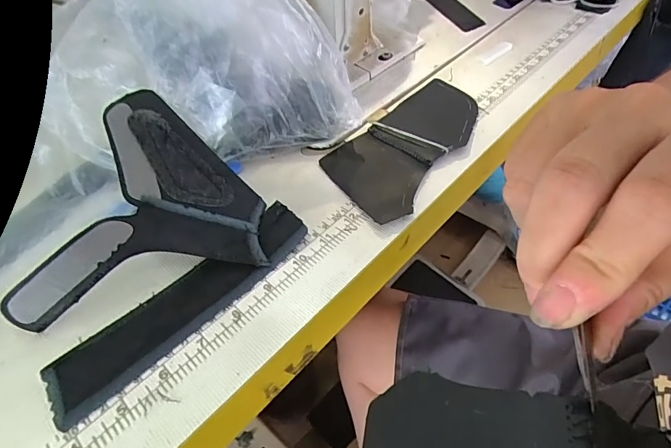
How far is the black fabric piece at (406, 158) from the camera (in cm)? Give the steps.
Edge pixels: (347, 195), (477, 104)
Real span ≈ 14.2 cm
Span in the image = √((477 - 347)² + (195 - 104)²) = 159 px
Focal length ≈ 410 px
Distance from the camera = focal length × real span / span in the image = 410 × 14.2 / 159 = 36.6 cm
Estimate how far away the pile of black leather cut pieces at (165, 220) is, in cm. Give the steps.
Edge pixels: (55, 424), (294, 213)
Real span ≈ 21.7 cm
Span in the image = √((294 - 55)² + (424 - 213)²) = 319 px
Distance from the camera = focal length × real span / span in the image = 410 × 21.7 / 319 = 27.9 cm
